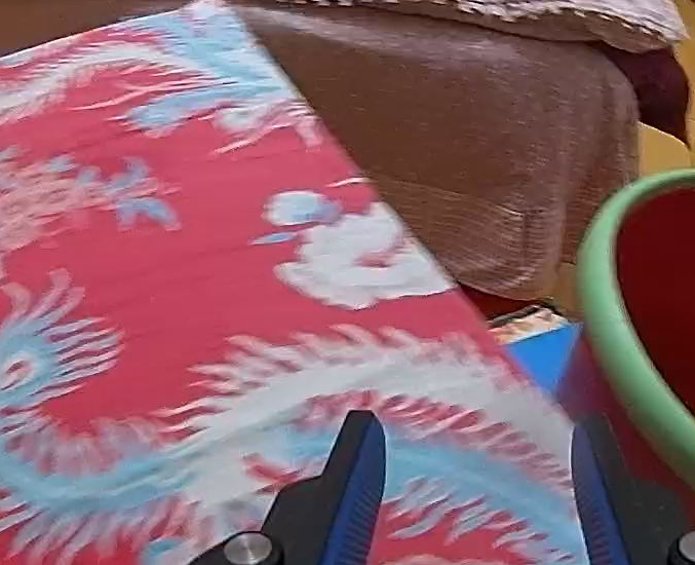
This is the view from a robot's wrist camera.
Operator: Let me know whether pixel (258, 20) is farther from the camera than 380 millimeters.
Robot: yep
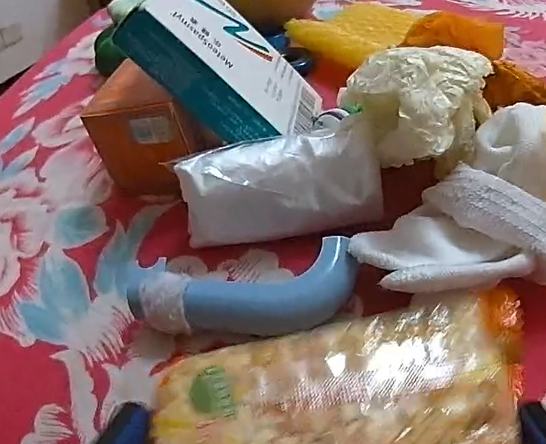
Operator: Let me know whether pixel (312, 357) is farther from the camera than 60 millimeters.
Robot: yep
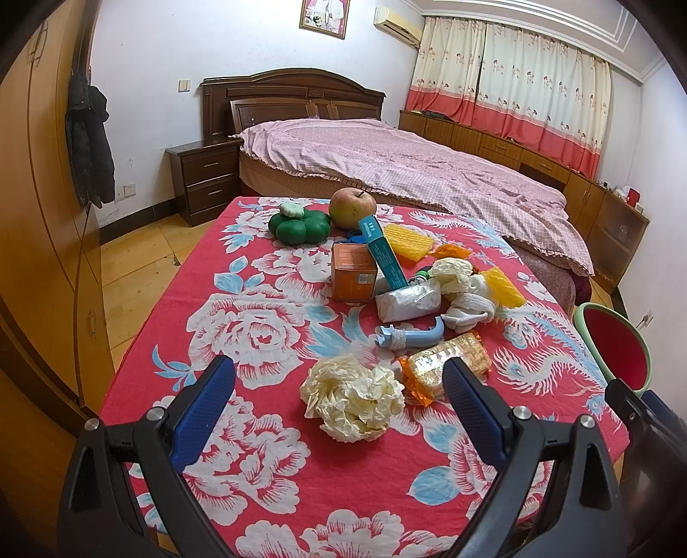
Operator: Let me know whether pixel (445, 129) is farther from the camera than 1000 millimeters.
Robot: yep
